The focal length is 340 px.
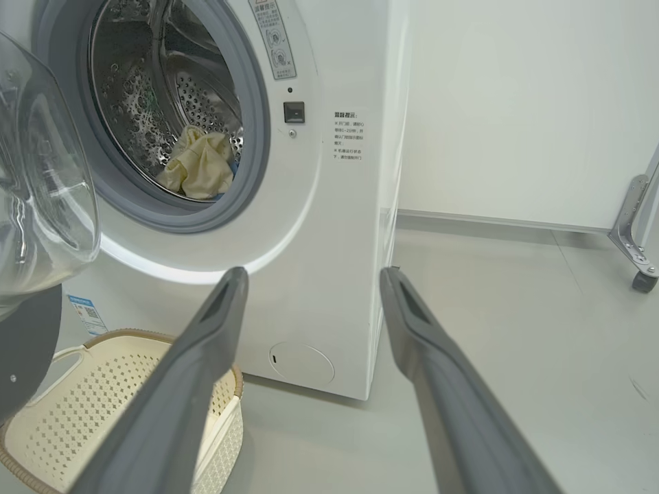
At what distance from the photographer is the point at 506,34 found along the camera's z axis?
81.3 cm

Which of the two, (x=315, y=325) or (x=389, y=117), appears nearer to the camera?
(x=389, y=117)

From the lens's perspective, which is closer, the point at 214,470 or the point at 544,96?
the point at 214,470

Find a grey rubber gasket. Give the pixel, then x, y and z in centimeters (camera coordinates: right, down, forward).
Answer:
(257, 138), at (-8.0, -12.1, 38.0)

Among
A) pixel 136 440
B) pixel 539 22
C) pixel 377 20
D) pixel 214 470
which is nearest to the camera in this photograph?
pixel 136 440

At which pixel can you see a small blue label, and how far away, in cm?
[84,312], 61.1 cm

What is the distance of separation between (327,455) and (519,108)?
0.891 m

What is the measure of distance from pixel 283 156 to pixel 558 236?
102.4cm

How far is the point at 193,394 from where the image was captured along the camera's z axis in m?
0.067

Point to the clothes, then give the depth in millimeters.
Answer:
[198, 169], 560 millimeters

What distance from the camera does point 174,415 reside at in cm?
6.1

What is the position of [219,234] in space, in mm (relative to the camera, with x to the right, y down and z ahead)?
(-155, -18, 464)

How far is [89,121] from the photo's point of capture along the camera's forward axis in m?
0.484

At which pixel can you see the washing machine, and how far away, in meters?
[336,226], 0.395 meters

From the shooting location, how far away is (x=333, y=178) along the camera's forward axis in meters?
0.368

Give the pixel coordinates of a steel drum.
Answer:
[191,89]

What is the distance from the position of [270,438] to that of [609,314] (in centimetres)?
77.3

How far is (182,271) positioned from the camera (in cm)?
50.9

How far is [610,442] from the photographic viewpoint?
1.673 ft

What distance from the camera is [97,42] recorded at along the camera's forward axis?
0.469 meters

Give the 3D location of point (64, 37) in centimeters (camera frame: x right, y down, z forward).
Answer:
(-33.2, -26.5, 40.4)

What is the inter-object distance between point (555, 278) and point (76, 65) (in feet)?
3.528
